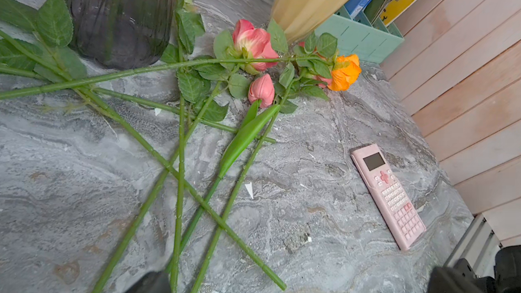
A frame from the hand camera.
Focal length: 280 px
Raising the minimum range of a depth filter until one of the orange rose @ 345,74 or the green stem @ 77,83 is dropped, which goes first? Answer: The green stem
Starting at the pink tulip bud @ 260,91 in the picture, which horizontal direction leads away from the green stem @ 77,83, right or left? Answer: Right
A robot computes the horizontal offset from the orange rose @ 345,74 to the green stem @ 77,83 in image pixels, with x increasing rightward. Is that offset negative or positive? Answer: Negative
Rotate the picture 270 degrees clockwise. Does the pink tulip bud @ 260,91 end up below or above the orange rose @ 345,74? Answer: Below
